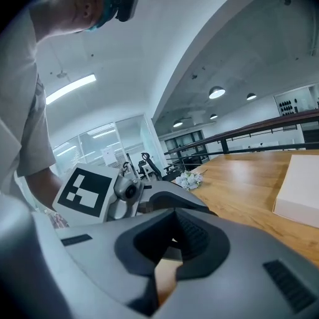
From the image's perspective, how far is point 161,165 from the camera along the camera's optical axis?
2767 millimetres

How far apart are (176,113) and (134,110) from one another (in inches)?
109.33

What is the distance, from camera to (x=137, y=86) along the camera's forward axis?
2.48 metres

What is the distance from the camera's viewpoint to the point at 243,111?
11.108 ft

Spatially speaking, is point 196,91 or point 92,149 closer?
point 92,149

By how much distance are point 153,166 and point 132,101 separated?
2058mm

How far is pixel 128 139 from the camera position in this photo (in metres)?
4.17

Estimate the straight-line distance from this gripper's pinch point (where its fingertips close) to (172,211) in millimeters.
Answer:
11

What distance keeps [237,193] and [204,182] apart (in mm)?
215

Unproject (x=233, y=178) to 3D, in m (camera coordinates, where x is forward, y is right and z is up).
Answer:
(0.380, 0.369, -0.096)

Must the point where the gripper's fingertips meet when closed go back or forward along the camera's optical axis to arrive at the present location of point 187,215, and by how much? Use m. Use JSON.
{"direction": "back", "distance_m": 0.024}

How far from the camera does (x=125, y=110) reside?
2.51 m

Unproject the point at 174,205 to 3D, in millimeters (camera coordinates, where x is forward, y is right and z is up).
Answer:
(142, 23, -75)

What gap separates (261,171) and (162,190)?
0.52 metres

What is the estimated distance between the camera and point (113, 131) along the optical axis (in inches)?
105.80

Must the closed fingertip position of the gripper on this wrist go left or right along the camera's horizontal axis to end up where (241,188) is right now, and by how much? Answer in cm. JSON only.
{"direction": "right", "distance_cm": 32.0}

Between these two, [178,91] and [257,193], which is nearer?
[257,193]

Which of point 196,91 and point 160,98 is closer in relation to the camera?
point 160,98

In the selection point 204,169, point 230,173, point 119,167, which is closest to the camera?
point 230,173

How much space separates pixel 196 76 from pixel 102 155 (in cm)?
348.1

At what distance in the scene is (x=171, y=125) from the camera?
479.5cm

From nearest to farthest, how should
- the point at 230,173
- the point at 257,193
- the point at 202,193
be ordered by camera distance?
the point at 257,193 < the point at 202,193 < the point at 230,173

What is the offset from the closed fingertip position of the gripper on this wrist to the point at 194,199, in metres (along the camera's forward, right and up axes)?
(0.027, 0.043, -0.006)

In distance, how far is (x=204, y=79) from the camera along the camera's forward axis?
247.7 cm

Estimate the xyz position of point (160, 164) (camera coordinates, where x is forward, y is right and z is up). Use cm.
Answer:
(282.9, 2.6, -16.0)

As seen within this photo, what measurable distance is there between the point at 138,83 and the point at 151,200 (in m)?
3.22

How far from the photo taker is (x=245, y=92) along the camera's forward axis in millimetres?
2654
